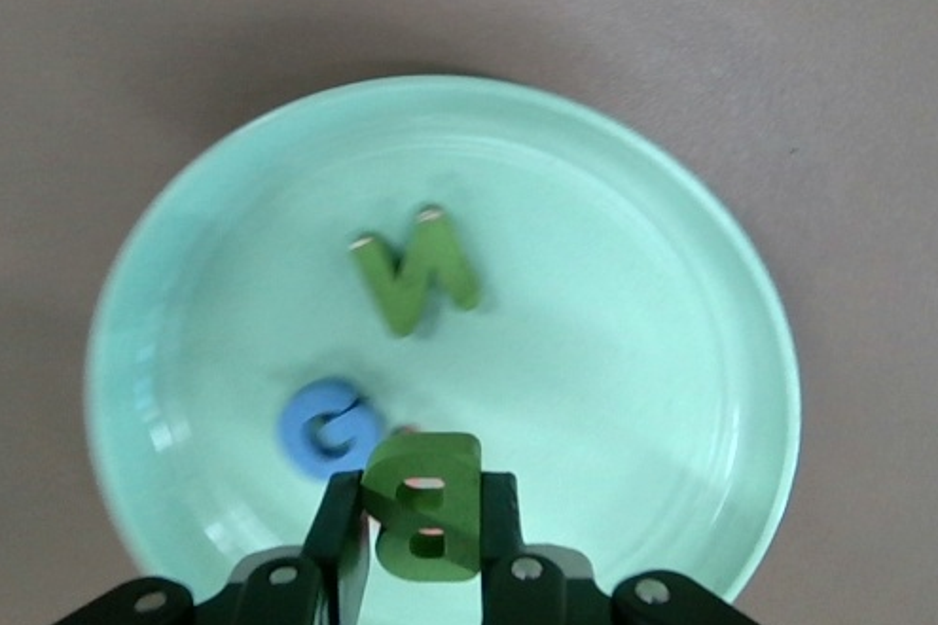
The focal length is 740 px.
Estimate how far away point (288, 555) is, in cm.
12.2
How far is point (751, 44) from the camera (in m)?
0.199
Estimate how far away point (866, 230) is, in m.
0.209
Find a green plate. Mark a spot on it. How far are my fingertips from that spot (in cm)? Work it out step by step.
Where the fingertips would meet: at (422, 512), depth ≈ 16.4 cm
Green plate: at (620, 370), depth ≈ 21.8 cm
Forward = object depth - fingertip depth = 21.8 - 16.4 = 5.4 cm
Right of the fingertips ≈ 5.5 cm
Down from the fingertips ≈ -2.3 cm
Total distance = √(forward² + right² + down²) = √(5.4² + 5.5² + (-2.3)²) = 8.0 cm
